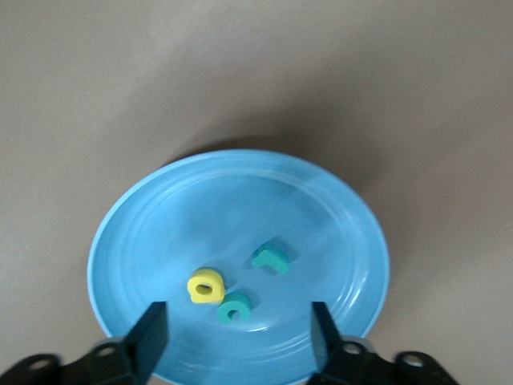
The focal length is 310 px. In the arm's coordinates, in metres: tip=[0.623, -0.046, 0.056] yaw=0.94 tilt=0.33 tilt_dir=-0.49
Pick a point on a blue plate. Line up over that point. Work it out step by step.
Blue plate: pixel (145, 233)
Spot straight below the gripper: (239, 253)
Gap right in the picture ≈ -0.060 m
Gap up in the picture ≈ 0.022 m
Picture right, in the arm's axes = (cos(yaw), sin(yaw)) = (cos(0.94), sin(0.94)) = (0.590, 0.808)
Picture up, in the arm's axes = (-sin(yaw), cos(yaw)) = (-0.808, 0.590)
Move = gap right × picture right + gap up × picture up = -0.060 × (0.590, 0.808) + 0.022 × (-0.808, 0.590) = (-0.053, -0.036) m
Goal = tip + move = (0.623, -0.046) + (-0.053, -0.036) = (0.570, -0.082) m
Length of the move = √((-0.053)² + (-0.036)²) = 0.064 m
Lined up already (within 0.02 m)? 0.064 ≥ 0.02, so no
